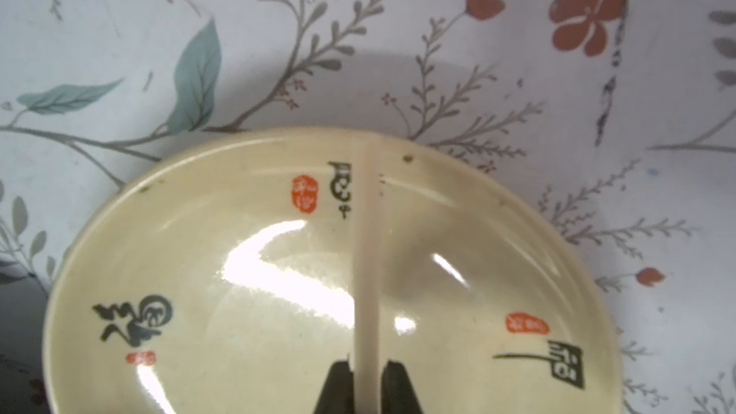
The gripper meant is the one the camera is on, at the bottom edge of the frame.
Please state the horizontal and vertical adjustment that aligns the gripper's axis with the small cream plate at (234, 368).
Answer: left 1.6 inches, down 0.8 inches
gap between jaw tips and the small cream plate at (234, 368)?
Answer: 2.0 inches
